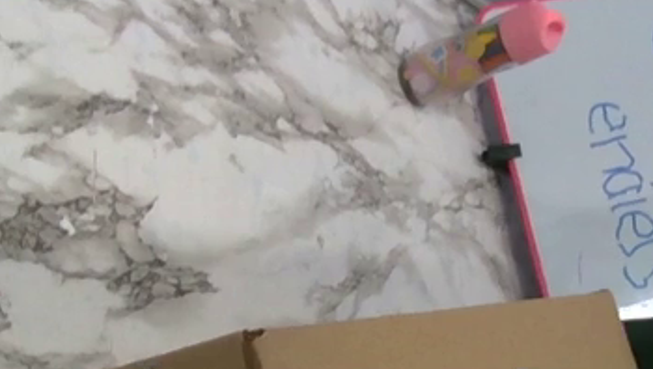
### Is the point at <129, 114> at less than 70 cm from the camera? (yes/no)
Yes.

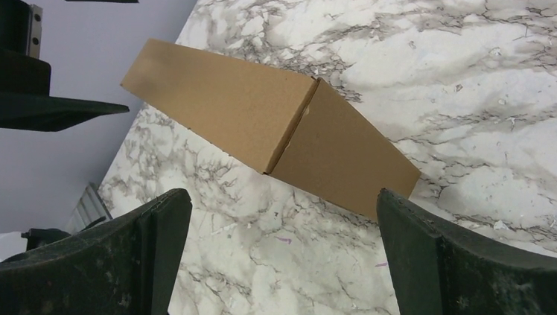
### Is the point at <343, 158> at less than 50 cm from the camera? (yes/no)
Yes.

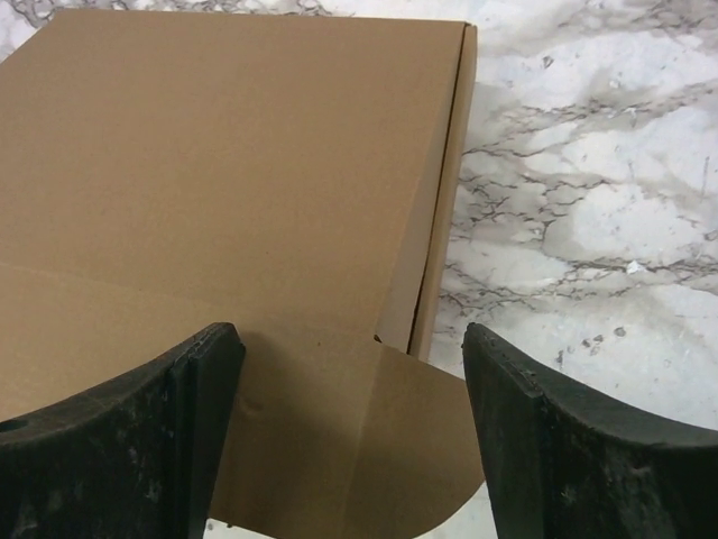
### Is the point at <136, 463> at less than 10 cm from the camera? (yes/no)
Yes.

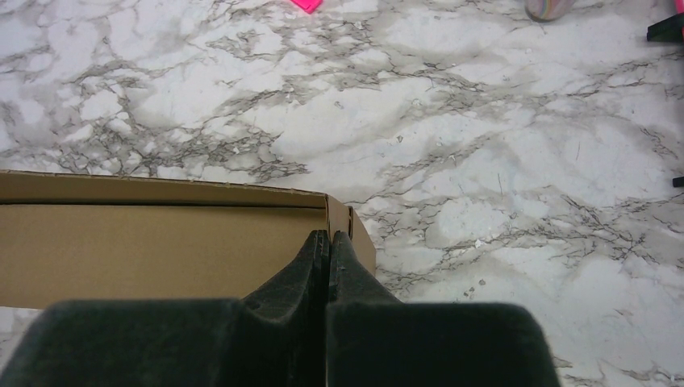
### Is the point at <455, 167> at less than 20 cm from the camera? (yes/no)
No.

